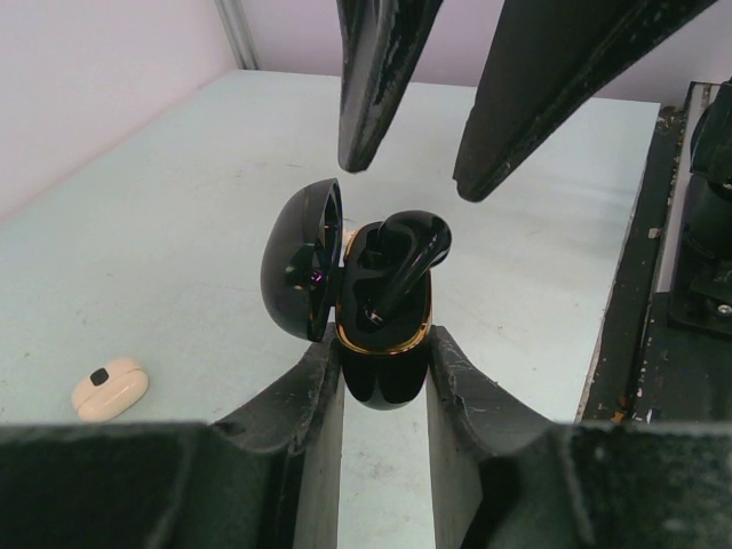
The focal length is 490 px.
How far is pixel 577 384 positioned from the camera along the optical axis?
1.108ft

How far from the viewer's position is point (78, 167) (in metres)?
0.716

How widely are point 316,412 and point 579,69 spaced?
7.9 cm

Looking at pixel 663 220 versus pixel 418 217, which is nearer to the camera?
pixel 418 217

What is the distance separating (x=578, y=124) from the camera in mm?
577

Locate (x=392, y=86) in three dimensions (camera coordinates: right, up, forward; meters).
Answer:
(0.005, 0.036, 0.094)

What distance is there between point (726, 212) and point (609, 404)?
168mm

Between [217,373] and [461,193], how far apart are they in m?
0.329

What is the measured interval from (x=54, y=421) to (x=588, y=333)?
0.424m

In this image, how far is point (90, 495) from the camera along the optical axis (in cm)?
3.3

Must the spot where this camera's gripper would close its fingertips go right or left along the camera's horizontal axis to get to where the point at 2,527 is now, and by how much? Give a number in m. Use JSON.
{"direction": "left", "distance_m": 0.030}

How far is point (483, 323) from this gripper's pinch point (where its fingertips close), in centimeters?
25.9

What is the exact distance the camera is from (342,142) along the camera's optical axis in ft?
0.377

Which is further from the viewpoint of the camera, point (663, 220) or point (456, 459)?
point (663, 220)

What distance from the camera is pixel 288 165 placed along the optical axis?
24.40 inches

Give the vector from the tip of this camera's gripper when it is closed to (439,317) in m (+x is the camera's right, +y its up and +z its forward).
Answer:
(0.054, -0.017, 0.255)

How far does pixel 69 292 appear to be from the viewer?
20.34 inches

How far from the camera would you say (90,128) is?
0.718 meters

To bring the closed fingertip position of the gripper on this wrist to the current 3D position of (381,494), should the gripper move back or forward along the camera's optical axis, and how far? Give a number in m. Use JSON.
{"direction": "forward", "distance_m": 0.161}

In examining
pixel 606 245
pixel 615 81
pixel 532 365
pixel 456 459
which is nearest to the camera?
pixel 456 459

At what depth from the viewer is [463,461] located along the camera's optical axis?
0.216ft

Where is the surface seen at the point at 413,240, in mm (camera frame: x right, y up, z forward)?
(12, 8, 120)

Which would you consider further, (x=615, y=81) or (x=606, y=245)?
(x=615, y=81)

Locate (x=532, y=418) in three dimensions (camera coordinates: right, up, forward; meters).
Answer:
(0.027, -0.024, 0.079)

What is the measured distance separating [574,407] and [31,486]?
0.345 metres

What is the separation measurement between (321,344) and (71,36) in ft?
2.424

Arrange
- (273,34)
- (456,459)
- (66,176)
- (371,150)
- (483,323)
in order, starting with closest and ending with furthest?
(456,459) → (371,150) → (483,323) → (66,176) → (273,34)
